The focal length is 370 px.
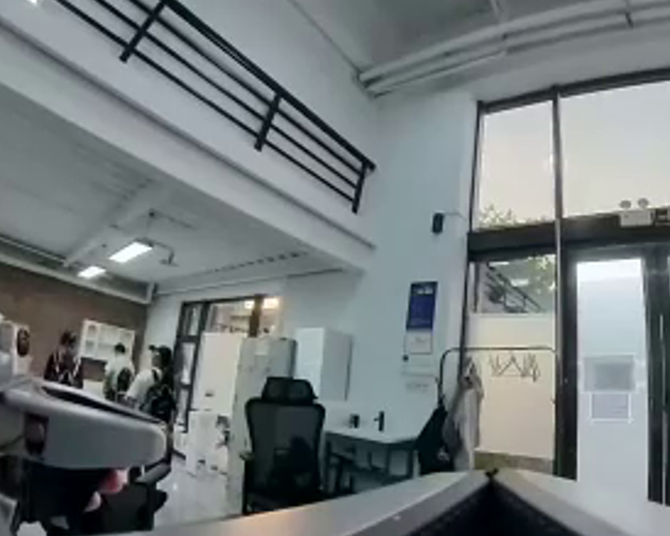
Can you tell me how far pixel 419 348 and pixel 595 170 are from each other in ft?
7.40

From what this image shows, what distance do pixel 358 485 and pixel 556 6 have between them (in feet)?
16.25

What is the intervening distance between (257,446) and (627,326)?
105.21 inches

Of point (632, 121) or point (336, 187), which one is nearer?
point (632, 121)

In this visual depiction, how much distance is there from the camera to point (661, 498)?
155.6 centimetres

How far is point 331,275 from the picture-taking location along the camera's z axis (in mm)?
4129

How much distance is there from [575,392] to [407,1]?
450.1cm

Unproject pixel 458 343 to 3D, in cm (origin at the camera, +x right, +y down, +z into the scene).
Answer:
(103.0, 66.1, 302.8)

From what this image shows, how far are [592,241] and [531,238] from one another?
54.7 centimetres

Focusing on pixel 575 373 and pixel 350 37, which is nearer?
pixel 575 373

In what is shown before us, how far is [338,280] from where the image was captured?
13.174 feet

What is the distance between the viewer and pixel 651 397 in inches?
71.63

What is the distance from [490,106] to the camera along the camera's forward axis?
145.70 inches

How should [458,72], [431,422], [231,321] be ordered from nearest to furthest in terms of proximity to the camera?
[431,422]
[458,72]
[231,321]

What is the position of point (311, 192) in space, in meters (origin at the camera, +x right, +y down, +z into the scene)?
(-0.207, -0.633, 3.246)

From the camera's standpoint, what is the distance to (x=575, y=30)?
2.65 metres

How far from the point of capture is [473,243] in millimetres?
3267

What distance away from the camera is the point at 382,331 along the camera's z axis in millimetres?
3402

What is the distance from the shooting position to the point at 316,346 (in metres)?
3.52

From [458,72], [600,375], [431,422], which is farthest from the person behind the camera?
[458,72]

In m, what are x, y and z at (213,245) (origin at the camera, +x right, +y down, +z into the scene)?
(-1.414, -0.256, 4.592)

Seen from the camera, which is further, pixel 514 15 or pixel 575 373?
pixel 514 15

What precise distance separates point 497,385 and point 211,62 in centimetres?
349.5
